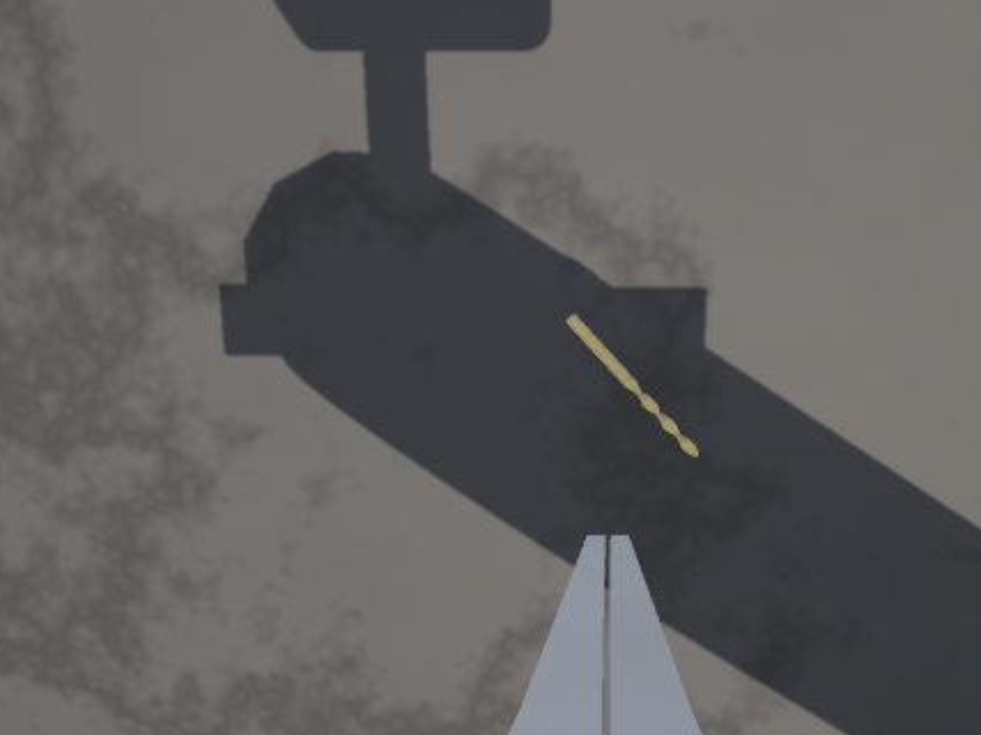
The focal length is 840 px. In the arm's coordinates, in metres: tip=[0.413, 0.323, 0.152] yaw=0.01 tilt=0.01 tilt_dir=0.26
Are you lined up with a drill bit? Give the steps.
Drill bit: at (628, 380)
Going straight down, the gripper lands at: (605, 396)
Gap right in the picture: about 0.007 m
Gap up in the picture: about 0.007 m
Picture right, in the arm's axes = (cos(yaw), sin(yaw)) = (cos(0.01), sin(0.01)) = (1.000, 0.010)
Picture up, in the arm's axes = (-sin(yaw), cos(yaw)) = (-0.010, 1.000)
Move = gap right * picture right + gap up * picture up = 0.007 * (1.000, 0.010) + 0.007 * (-0.010, 1.000) = (0.007, 0.007) m
New position = tip + move = (0.413, 0.323) + (0.007, 0.007) = (0.420, 0.330) m
Distance to move = sqrt(0.007^2 + 0.007^2) = 0.010 m
Lined up (within 0.02 m)? 0.010 < 0.02, so yes
